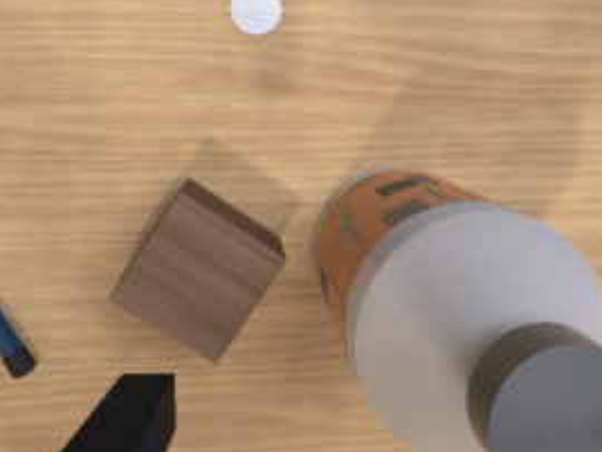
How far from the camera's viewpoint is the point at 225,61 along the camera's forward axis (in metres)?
0.27

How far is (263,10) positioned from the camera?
10.61 inches

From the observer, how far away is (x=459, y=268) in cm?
16.9

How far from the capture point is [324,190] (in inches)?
11.22

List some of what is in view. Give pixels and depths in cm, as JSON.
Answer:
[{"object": "bottle", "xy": [479, 336], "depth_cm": 15.7}, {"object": "coin", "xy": [254, 10], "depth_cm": 26.9}, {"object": "block", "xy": [201, 270], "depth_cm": 24.6}]

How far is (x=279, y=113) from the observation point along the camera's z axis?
10.97 inches

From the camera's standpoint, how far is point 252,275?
9.74 inches
